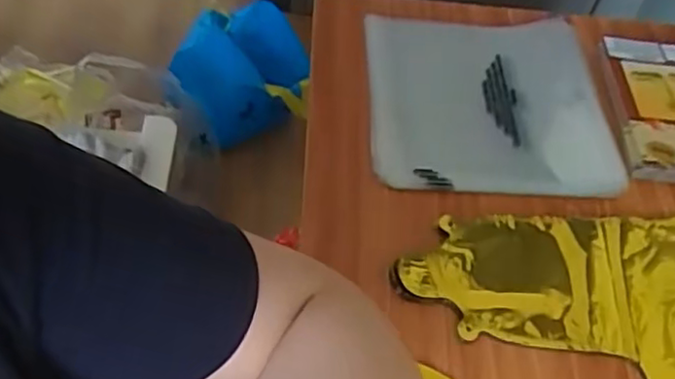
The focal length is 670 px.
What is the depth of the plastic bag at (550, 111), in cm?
60.6
